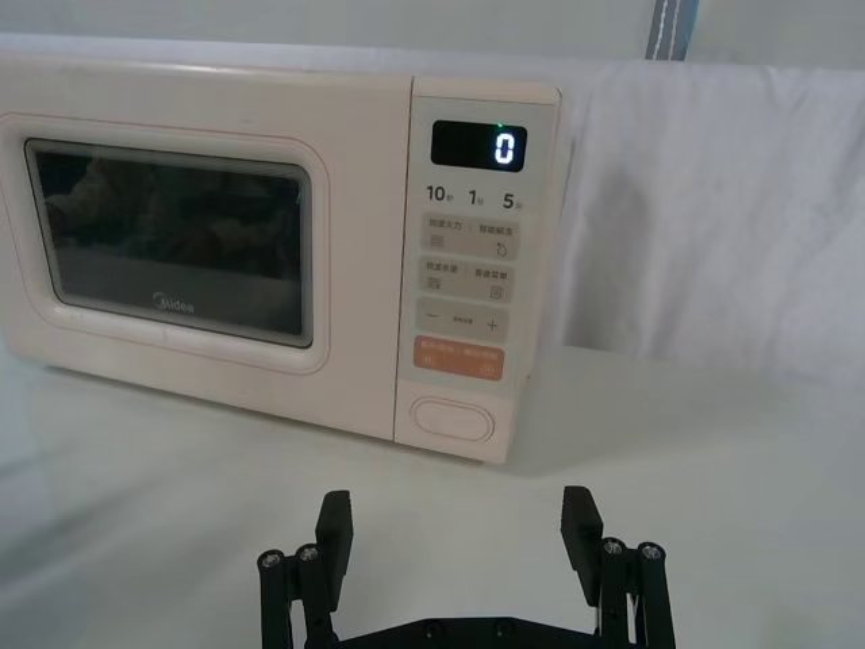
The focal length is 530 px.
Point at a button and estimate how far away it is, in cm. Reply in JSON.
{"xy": [456, 417], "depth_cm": 35.7}
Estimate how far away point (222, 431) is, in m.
0.395
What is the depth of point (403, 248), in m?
0.325
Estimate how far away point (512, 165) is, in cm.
29.2
